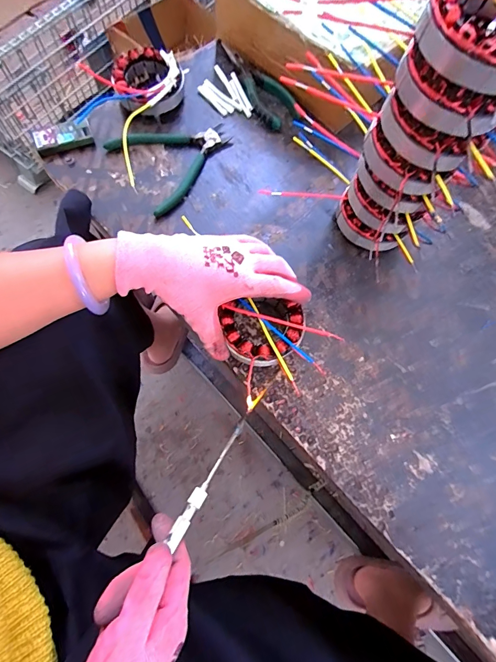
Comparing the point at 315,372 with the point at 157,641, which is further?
the point at 315,372

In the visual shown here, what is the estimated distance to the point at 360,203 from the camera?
15.26 inches

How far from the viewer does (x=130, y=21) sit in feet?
3.00

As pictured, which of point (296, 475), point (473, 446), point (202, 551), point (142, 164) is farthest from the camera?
point (202, 551)

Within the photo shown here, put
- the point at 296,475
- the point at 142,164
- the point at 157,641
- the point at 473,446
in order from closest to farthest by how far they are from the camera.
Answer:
the point at 157,641 < the point at 473,446 < the point at 142,164 < the point at 296,475

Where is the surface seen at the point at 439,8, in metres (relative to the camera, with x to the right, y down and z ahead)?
(0.117, -0.197, 0.222)

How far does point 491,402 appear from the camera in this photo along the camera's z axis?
15.10 inches

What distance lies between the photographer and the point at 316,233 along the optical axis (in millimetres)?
436

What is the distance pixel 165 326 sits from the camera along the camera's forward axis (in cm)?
70.3

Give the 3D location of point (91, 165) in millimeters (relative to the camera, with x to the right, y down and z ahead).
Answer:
(-189, -201, 437)

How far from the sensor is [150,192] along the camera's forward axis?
1.419ft

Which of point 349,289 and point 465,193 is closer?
point 349,289

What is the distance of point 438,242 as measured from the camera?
0.44m

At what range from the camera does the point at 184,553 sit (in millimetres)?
295

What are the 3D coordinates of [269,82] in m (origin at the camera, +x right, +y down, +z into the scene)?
(0.028, -0.334, 0.487)

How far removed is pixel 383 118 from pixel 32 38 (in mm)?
876

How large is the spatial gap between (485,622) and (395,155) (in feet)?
1.35

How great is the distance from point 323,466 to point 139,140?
17.02 inches

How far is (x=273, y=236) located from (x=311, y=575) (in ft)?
2.48

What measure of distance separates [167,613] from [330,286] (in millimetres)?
332

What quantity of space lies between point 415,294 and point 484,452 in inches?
6.95

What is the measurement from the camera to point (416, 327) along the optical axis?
15.88 inches
